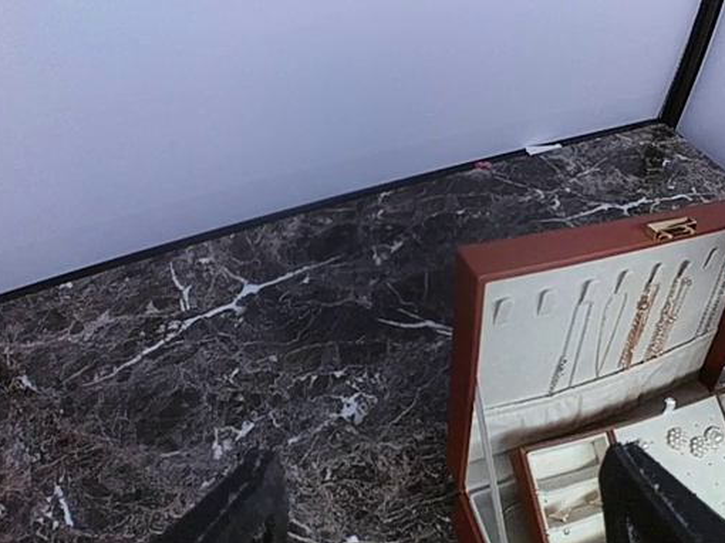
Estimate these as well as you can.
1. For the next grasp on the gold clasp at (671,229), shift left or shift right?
Right.
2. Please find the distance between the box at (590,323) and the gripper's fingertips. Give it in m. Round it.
0.21 metres.
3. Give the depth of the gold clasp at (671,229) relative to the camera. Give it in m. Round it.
0.25 metres.
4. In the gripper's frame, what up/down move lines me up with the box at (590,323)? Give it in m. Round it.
Down 0.08 metres.
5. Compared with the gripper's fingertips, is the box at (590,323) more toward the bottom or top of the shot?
Top.
